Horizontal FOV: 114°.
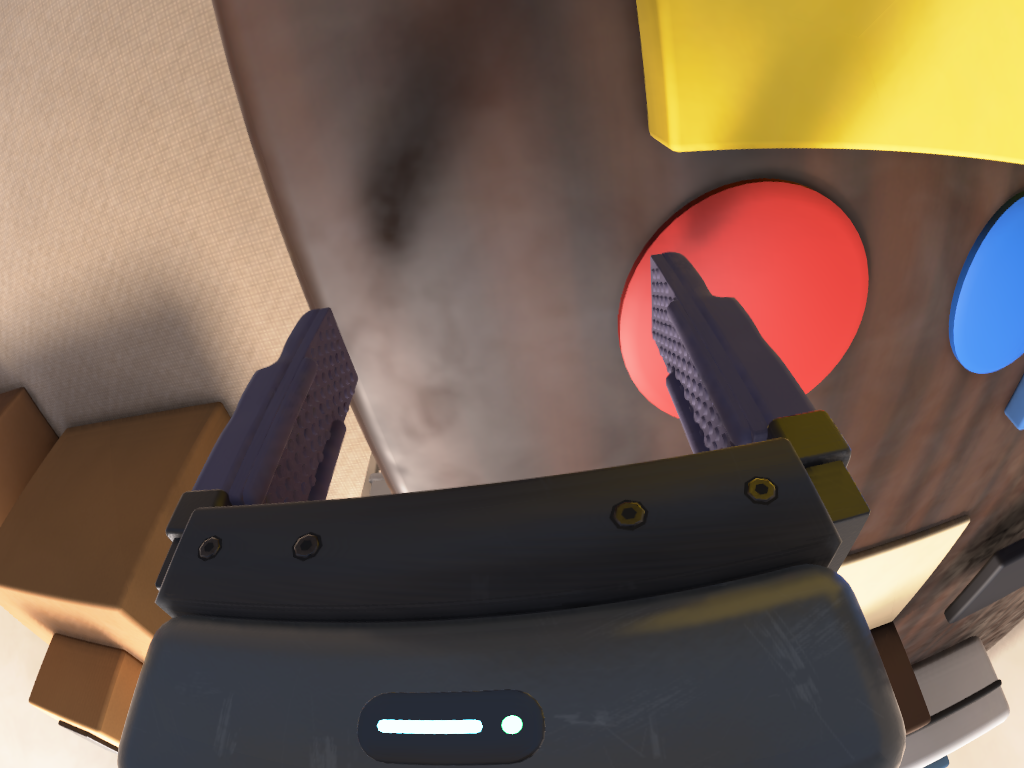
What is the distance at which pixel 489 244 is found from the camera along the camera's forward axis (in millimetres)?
165

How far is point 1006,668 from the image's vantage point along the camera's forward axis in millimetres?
669

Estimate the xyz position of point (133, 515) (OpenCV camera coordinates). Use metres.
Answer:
(-0.820, 0.285, 0.877)

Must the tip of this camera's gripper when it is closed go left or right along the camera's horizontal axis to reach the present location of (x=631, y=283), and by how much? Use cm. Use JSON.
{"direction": "right", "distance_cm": 4.6}

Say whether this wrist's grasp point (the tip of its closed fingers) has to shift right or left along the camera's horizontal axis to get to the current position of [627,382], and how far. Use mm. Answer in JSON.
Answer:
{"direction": "right", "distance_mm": 52}

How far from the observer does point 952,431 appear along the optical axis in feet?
0.760

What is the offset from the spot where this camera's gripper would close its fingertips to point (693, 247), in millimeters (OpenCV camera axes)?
(66, -26, 7)

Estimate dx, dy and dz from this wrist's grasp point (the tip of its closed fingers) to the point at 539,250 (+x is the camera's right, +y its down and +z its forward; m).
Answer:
(0.015, -0.025, 0.015)

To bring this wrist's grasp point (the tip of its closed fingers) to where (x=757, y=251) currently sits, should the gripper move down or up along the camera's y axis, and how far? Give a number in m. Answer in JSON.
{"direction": "up", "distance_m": 0.026}

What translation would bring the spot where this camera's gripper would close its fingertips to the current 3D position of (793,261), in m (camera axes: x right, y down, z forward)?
(0.106, -0.024, 0.009)

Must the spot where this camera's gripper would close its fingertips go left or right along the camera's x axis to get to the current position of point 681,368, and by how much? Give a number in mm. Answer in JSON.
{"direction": "right", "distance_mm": 49}

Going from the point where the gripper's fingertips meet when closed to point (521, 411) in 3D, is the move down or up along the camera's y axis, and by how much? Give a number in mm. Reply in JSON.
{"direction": "down", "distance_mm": 31}

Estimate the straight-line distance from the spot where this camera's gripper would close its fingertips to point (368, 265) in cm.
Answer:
5.1

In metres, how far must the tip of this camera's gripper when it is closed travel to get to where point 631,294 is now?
0.052

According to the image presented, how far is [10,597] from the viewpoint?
0.753 meters

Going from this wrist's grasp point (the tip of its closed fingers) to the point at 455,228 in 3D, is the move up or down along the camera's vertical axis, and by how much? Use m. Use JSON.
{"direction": "up", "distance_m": 0.031}

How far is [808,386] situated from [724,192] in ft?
0.324

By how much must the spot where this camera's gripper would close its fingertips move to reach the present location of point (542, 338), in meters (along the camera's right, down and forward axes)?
(0.017, 0.003, 0.036)

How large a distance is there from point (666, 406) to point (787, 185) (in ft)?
0.324

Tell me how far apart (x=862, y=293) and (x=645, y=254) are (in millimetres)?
96
